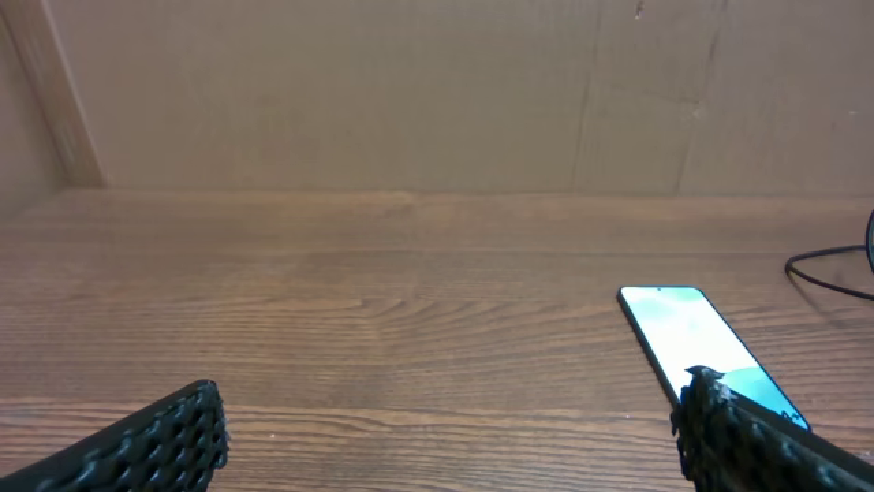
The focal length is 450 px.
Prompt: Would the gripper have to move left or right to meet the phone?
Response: right

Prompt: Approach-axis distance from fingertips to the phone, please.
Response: 212 mm

